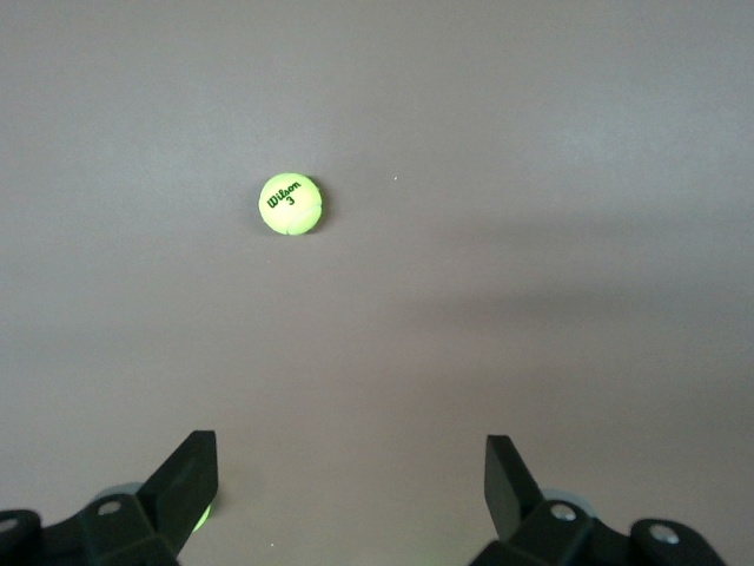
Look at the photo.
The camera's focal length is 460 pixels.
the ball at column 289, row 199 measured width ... 7 cm
